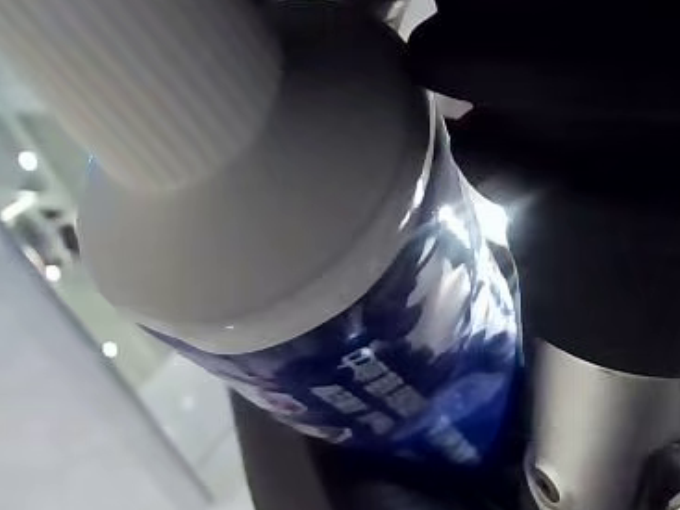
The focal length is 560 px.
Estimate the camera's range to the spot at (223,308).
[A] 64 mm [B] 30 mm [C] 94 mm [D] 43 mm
A
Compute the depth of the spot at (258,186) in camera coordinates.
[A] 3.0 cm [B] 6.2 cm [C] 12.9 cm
B
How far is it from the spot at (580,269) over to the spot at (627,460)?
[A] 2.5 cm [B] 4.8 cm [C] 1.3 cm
B
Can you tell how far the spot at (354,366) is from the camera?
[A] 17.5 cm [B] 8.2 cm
B
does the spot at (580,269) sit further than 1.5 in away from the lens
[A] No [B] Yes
B
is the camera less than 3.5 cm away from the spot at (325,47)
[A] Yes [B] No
B
